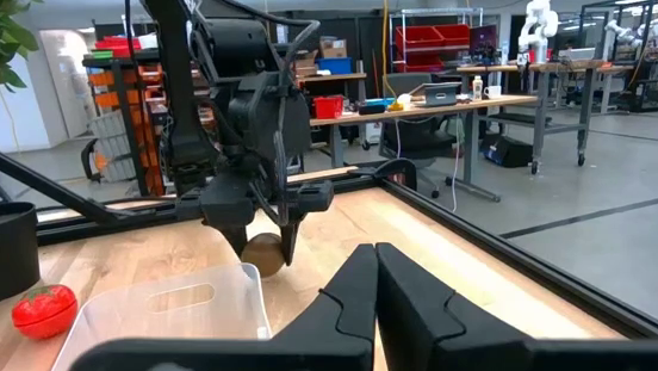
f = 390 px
Estimate the distance from the camera to point (x=590, y=141).
Options: 46.08 meters | 21.13 meters | 9.69 meters | 4.45 meters
Answer: 4.45 meters
what is distance of point (x=346, y=323) to the camera
Options: 0.06 meters | 0.03 meters | 0.13 meters | 0.01 meters
Answer: 0.06 meters
Need the farther of point (x=348, y=104) and point (x=213, y=33) from the camera.
Options: point (x=213, y=33) | point (x=348, y=104)
Answer: point (x=348, y=104)
Can you tell me which is farther away, point (x=484, y=54) or point (x=81, y=82)?
Options: point (x=81, y=82) | point (x=484, y=54)
Answer: point (x=81, y=82)
Guess how far point (x=652, y=42) is from the lens.
Options: 4.80 meters | 8.19 meters
Answer: 4.80 meters
Please give distance of point (x=590, y=141) from point (x=213, y=33).
Options: 3.20 meters | 5.17 meters | 1.98 meters
Answer: 5.17 meters
